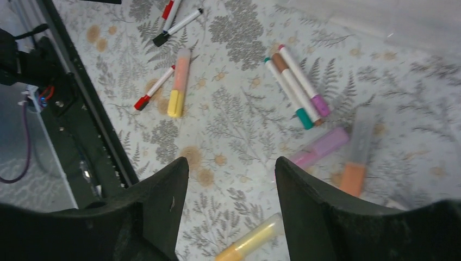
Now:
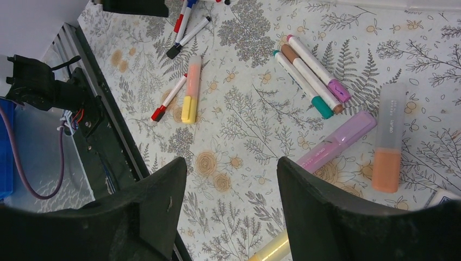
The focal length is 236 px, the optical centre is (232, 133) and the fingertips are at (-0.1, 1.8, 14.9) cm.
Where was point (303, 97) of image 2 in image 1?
[288, 107]
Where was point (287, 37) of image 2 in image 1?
[279, 46]
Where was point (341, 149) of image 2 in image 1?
[317, 158]
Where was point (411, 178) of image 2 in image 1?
[370, 188]
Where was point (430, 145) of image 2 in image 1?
[388, 162]
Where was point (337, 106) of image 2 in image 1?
[318, 120]
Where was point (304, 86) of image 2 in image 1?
[291, 97]
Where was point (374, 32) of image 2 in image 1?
[356, 56]
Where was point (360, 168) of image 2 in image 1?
[331, 176]
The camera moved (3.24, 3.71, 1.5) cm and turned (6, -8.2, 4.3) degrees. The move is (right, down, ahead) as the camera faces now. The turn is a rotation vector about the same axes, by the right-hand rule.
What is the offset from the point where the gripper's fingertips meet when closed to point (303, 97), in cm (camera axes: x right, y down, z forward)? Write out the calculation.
Same point in image 1: (288, 107)
Lens distortion: small
Corrected for the turn = (288, 107) rotated by (-6, 8.2, -4.3) degrees = (323, 126)
Shift in y = 126 - 97 = 29 px
Pixels from centre = 126 - 133 = -7 px
Depth = (focal length * move down - pixels from centre * move ahead) / shift = (236 * 3.71 - (-7) * 1.5) / 29 = (875.56 - (-10.5)) / 29 = 886.06 / 29 = 30.6 cm
Right of the camera = (x - centre x) * depth / focal length = (303 - 232) * 30.6 / 236 = 9.2 cm
Down from the camera = (y - centre y) * depth / focal length = (97 - 133) * 30.6 / 236 = -4.7 cm
From the fingertips = (right, down, depth) - fingertips = (9.2, -4.7, 30.6) - (-0.1, 1.8, 14.9) = (9.3, -6.5, 15.7) cm
Would the fingertips close on that exact spot? no
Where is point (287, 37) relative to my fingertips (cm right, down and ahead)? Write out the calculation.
Same point in image 1: (279, 46)
Lens distortion: small
Corrected for the turn = (279, 46) rotated by (-6, 8.2, -4.3) degrees = (307, 66)
Shift in y = 66 - 37 = 29 px
Pixels from centre = 66 - 133 = -67 px
Depth = (focal length * move down - pixels from centre * move ahead) / shift = (236 * 3.71 - (-67) * 1.5) / 29 = (875.56 - (-100.5)) / 29 = 976.06 / 29 = 33.7 cm
Right of the camera = (x - centre x) * depth / focal length = (287 - 232) * 33.7 / 236 = 7.9 cm
Down from the camera = (y - centre y) * depth / focal length = (37 - 133) * 33.7 / 236 = -13.7 cm
From the fingertips = (right, down, depth) - fingertips = (7.9, -13.7, 33.7) - (-0.1, 1.8, 14.9) = (8.0, -15.5, 18.8) cm
Would the fingertips close on that exact spot? no
